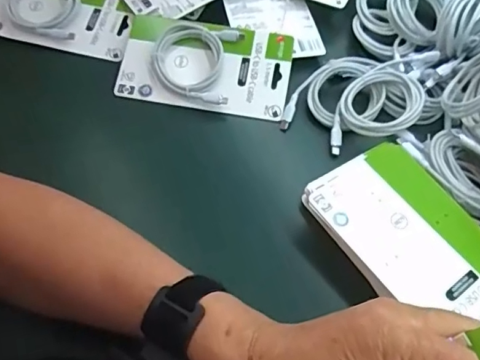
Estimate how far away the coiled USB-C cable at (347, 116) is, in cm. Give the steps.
Edge pixels: (280, 127), (417, 77)
True span ≈ 15.0 cm
Apparent span = √((417 − 280)² + (127 − 77)²) = 146 px
Focal length ≈ 490 px
Depth = focal length × true span ÷ apparent span = 490 × 15.0 ÷ 146 = 50.3 cm
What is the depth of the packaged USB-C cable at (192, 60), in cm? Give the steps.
Edge pixels: (123, 55), (289, 81)
True span ≈ 18.1 cm
Apparent span = √((289 − 123)² + (81 − 55)²) = 168 px
Depth = focal length × true span ÷ apparent span = 490 × 18.1 ÷ 168 = 52.8 cm
